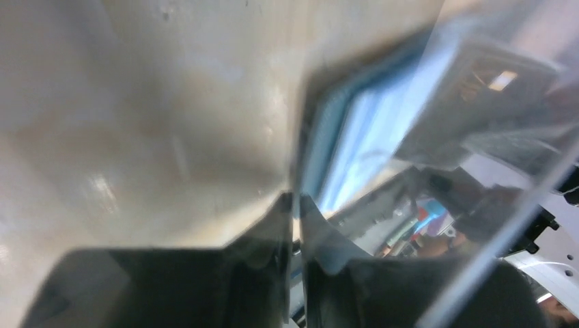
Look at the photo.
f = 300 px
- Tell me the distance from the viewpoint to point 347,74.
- roughly 11.6 cm
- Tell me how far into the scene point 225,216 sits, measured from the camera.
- roughly 13.9 cm
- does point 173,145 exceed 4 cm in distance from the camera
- yes
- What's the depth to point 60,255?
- roughly 8.8 cm
